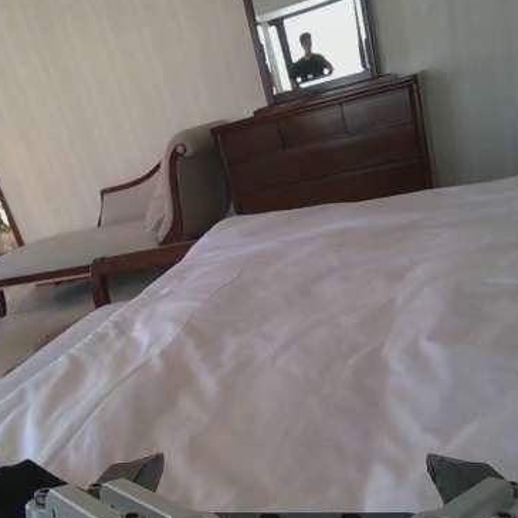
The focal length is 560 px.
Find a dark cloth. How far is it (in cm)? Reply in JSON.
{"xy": [312, 67], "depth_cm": 323.6}
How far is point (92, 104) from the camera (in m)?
3.774
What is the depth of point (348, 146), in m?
2.953
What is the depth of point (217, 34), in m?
3.333
